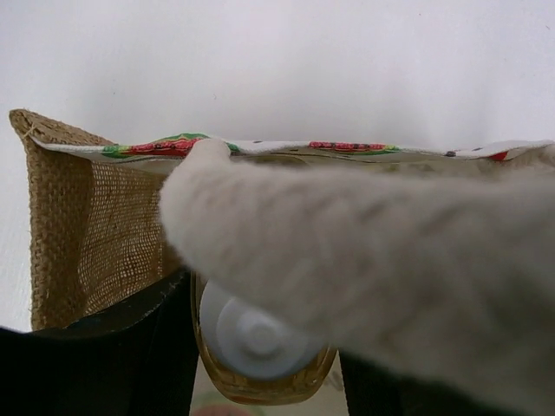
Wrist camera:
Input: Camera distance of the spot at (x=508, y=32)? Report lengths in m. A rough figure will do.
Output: Roughly 0.27 meters.
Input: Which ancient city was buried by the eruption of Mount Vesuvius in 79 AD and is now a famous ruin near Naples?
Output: Pompeii
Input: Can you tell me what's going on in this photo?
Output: A dark gripper reaches into an open burlap bag or bin around an amber-edged container with a round white part, while a blurry whitish rope-like strip crosses in front.
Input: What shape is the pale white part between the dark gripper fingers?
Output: It is round, with a smaller circle in its middle.
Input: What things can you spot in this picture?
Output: There is a woven burlap bag or bin with a patterned lining, a blurry whitish rope-like object, a container with a round white part, and dark gripper fingers on a white surface.
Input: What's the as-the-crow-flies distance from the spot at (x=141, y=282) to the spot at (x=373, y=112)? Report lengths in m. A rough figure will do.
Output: Roughly 0.20 meters in a straight line.
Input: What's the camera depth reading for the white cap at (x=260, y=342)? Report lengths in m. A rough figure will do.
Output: Looks like 0.09 meters.
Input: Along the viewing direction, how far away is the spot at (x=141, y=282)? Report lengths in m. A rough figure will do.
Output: Looks like 0.18 meters.
